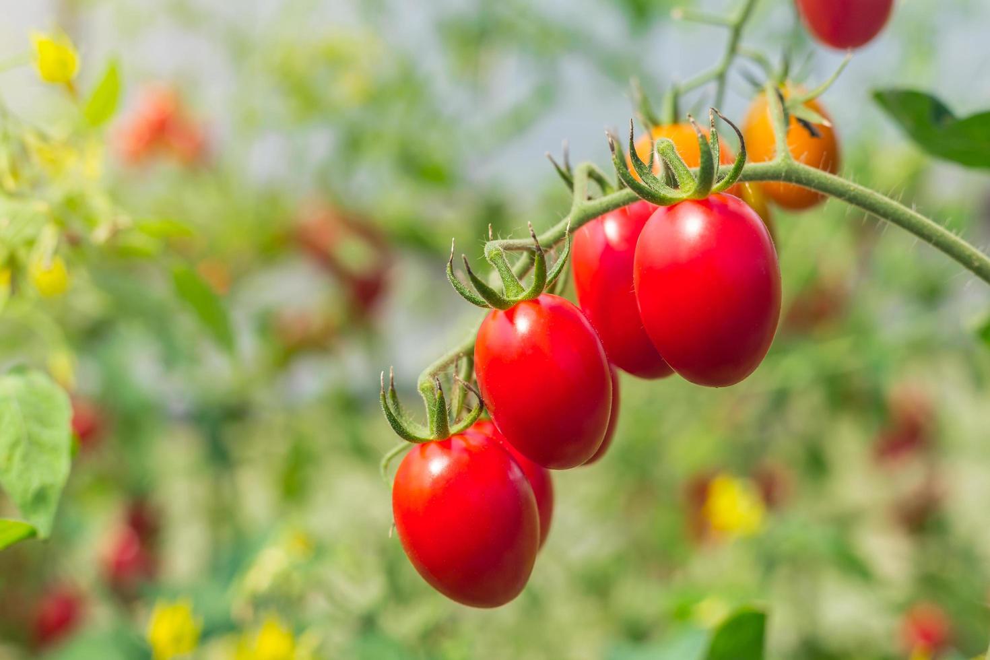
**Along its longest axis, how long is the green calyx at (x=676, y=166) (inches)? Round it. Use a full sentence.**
The span of the green calyx at (x=676, y=166) along its longest direction is 1 inch.

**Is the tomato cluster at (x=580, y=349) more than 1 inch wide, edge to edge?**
Yep

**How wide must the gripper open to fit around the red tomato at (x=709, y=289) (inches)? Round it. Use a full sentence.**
The true width of the red tomato at (x=709, y=289) is 1 inch.

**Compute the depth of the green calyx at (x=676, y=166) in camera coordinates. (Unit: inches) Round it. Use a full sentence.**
The depth of the green calyx at (x=676, y=166) is 11 inches.

